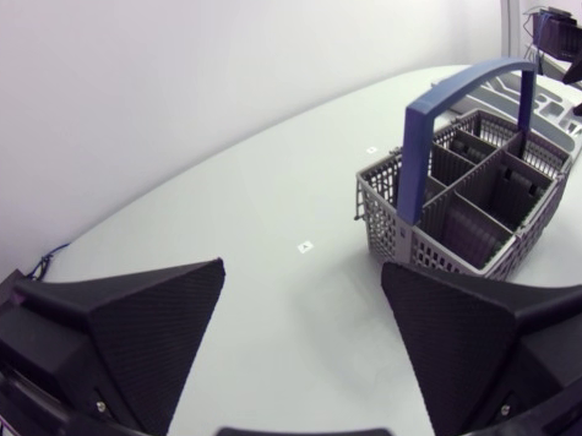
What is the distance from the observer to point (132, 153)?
0.538 metres

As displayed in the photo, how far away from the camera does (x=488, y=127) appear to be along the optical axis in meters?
0.282

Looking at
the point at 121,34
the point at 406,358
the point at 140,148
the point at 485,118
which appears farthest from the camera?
the point at 140,148

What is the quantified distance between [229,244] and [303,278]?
132 millimetres

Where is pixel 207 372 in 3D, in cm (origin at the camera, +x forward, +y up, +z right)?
(26.8, -17.5, -9.4)

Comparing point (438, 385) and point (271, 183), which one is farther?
point (271, 183)

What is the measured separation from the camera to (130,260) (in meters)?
0.437

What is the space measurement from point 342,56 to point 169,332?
748 millimetres

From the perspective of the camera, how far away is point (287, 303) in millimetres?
310

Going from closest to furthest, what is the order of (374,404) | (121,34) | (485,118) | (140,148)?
(374,404), (485,118), (121,34), (140,148)

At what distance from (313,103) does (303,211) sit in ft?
1.301

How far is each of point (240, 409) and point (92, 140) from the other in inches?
22.58

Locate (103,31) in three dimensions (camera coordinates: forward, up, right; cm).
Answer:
(35.9, 35.6, -37.8)

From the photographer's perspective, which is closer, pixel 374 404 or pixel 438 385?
pixel 438 385

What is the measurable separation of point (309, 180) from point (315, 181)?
0.47 inches

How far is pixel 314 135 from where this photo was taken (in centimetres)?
56.6

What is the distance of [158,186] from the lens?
611 mm

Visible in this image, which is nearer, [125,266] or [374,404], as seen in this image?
[374,404]

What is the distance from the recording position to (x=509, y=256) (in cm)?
16.8

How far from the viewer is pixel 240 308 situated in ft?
1.053

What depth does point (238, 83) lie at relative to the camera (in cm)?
56.8

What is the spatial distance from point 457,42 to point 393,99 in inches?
22.65

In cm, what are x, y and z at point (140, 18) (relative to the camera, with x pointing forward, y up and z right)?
(38.4, 38.5, -30.7)
